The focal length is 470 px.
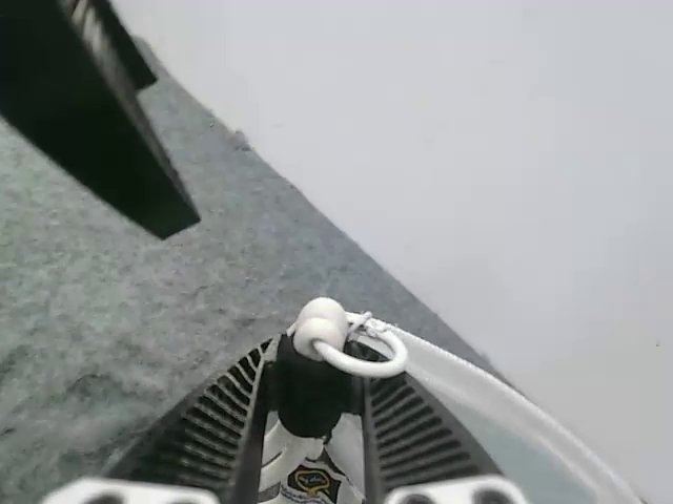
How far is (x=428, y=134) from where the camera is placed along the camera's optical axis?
502mm

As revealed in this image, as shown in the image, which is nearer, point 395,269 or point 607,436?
point 607,436

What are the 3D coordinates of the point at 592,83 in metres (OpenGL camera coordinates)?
(0.211, 0.146, -0.409)

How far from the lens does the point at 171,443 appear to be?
85 mm

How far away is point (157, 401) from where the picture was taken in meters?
0.31

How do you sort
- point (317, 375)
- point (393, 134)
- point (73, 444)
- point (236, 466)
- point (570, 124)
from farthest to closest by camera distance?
point (393, 134)
point (570, 124)
point (73, 444)
point (317, 375)
point (236, 466)

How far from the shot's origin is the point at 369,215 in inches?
22.39

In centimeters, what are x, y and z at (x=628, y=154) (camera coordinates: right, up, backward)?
(24.0, 8.4, -40.6)

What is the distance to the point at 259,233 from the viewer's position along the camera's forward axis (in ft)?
1.64

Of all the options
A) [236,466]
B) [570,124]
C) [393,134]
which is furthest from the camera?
[393,134]

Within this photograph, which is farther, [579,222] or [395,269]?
[395,269]

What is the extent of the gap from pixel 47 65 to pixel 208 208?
414 mm

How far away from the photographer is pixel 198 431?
9.0 centimetres

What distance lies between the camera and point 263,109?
0.61 meters

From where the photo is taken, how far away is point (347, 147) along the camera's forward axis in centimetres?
56.0

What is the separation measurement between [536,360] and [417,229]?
0.19 metres

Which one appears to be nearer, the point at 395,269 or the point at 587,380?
the point at 587,380

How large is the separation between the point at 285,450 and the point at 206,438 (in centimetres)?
5.1

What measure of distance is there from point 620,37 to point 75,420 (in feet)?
1.59

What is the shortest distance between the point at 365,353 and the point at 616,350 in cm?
41.9

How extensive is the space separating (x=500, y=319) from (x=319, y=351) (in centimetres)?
43.6

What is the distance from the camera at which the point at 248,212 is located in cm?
51.7

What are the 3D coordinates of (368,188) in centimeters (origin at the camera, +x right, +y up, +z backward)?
(2.6, 7.6, -56.0)
